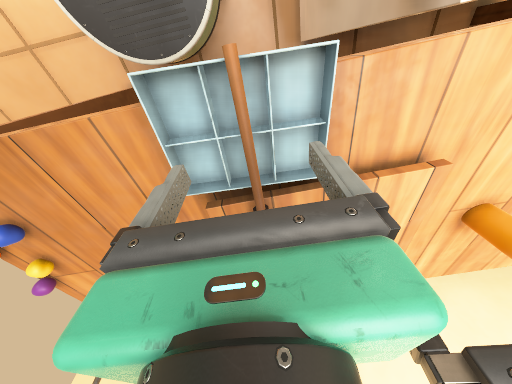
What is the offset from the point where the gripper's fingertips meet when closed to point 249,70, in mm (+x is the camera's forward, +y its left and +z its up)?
(71, 0, 132)

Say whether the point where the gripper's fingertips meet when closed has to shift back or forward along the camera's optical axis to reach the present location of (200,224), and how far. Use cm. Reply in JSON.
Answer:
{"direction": "back", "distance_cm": 8.3}

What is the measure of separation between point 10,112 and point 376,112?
1.806 meters

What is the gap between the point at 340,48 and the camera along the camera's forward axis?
0.948 meters

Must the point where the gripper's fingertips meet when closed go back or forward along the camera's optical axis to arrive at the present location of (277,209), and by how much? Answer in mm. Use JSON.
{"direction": "back", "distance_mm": 84}

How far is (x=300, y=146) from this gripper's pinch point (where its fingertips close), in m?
0.170

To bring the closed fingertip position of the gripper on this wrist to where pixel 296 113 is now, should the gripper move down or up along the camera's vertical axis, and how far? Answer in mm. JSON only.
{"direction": "up", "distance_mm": 92}

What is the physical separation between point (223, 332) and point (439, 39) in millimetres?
380

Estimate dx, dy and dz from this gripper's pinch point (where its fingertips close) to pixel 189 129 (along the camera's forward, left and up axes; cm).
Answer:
(11.2, 9.3, 6.9)

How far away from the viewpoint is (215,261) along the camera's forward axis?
6.3cm

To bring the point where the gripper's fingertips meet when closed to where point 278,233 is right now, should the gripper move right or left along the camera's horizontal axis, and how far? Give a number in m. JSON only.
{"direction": "right", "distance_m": 0.017}

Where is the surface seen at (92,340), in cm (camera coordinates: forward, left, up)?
(5.0, 4.6, -4.2)

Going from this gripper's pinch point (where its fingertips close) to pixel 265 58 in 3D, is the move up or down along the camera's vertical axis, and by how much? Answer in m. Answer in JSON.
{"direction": "up", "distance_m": 0.129}

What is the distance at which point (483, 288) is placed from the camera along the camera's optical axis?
0.638 meters

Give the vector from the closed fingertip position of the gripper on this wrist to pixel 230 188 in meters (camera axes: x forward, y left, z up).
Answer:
(0.145, 0.035, -0.020)

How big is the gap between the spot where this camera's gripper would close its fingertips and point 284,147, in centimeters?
15.7

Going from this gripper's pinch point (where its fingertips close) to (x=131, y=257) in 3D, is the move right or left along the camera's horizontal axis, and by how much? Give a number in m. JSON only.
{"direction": "left", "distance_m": 0.041}

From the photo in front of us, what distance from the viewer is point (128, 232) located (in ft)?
0.272

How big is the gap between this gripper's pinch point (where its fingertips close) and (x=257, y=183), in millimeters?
109

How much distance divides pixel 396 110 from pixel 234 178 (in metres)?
0.282
